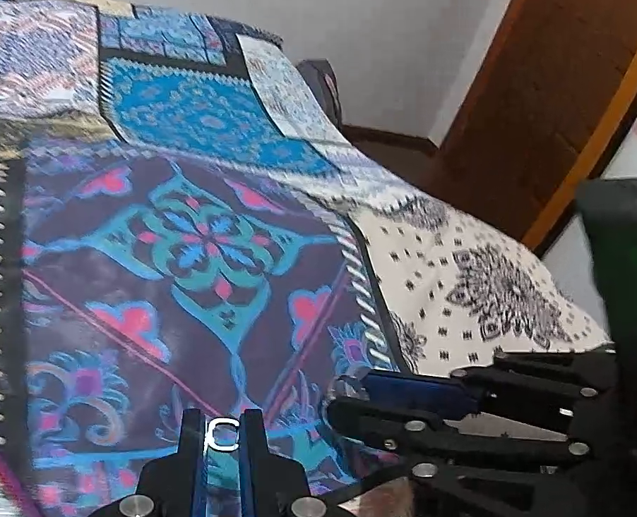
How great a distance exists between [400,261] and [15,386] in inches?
9.16

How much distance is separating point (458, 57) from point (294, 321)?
214.4cm

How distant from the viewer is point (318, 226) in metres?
0.266

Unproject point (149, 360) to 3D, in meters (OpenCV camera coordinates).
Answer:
(-0.069, 0.042, 0.166)

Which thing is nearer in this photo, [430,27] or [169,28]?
[169,28]

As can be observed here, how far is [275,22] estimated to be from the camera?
4.602ft

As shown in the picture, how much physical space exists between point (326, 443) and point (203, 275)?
0.097 meters

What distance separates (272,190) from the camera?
292 millimetres

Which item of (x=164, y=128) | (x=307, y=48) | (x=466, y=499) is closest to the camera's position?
(x=466, y=499)

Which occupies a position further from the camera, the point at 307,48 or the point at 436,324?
the point at 307,48

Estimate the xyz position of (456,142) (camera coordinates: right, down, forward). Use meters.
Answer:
(0.715, -0.591, 2.084)

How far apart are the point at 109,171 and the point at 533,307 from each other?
290 mm

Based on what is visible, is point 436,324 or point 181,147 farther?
point 181,147

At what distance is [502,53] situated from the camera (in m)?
1.770

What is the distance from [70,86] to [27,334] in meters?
0.409

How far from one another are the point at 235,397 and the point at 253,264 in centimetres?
7.0

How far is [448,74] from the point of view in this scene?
1991 millimetres

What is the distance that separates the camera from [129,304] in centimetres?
17.5

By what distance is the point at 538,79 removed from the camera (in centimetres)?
164.4

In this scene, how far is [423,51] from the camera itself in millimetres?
1818

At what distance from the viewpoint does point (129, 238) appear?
0.631 ft

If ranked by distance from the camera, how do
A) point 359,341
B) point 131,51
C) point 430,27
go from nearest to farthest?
point 359,341, point 131,51, point 430,27

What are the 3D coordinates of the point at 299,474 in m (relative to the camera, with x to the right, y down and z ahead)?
(-0.003, 0.048, 0.088)
